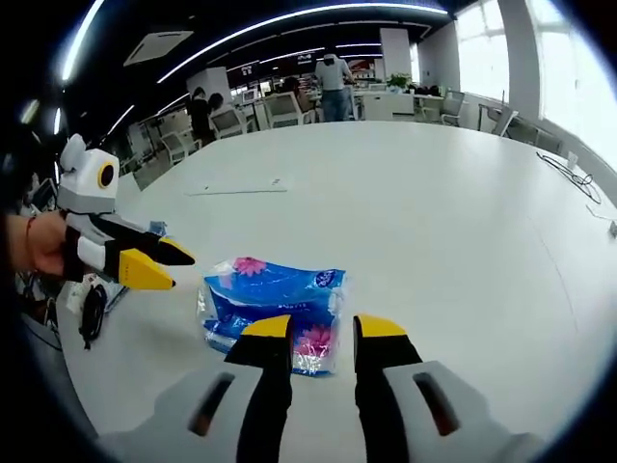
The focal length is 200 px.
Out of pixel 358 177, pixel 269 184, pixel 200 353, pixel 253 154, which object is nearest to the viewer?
pixel 200 353

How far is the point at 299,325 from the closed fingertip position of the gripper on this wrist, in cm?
5.5

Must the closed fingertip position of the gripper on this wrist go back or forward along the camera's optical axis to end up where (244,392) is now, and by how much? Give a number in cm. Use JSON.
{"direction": "back", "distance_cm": 8.1}

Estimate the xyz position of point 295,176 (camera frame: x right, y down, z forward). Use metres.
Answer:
(-0.050, -0.101, 0.415)

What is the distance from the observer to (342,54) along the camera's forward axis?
401.9 cm

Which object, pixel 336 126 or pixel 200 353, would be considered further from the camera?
pixel 336 126

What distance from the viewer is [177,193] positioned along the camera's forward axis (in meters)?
0.480

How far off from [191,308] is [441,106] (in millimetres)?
3232

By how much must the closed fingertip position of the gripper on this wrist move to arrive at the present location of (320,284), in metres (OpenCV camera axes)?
(-0.010, 0.003, 0.067)

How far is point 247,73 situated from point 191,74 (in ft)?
10.338

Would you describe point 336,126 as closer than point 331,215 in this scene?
No

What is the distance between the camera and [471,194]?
11.29 inches

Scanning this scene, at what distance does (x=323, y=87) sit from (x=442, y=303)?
9.110ft

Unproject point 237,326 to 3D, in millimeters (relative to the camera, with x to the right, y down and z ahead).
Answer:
(-77, 96, 164)

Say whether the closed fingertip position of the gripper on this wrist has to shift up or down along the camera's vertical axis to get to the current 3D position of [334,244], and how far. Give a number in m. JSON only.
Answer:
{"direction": "up", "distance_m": 0.031}

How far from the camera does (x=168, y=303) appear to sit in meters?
0.196

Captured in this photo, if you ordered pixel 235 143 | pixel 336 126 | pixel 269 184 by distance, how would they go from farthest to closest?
pixel 235 143
pixel 336 126
pixel 269 184

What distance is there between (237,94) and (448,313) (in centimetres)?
407.2

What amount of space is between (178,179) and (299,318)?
68.1 centimetres

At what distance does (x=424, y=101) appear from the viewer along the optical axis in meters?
2.433

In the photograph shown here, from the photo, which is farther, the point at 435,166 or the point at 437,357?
the point at 435,166

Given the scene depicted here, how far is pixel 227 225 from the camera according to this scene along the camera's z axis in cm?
31.2

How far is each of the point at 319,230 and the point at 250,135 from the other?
0.835 meters

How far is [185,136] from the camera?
2.672 metres

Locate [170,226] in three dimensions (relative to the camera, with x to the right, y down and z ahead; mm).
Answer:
(-312, 3, 343)

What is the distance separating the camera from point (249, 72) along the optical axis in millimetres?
2598

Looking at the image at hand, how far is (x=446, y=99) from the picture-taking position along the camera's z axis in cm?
201.5
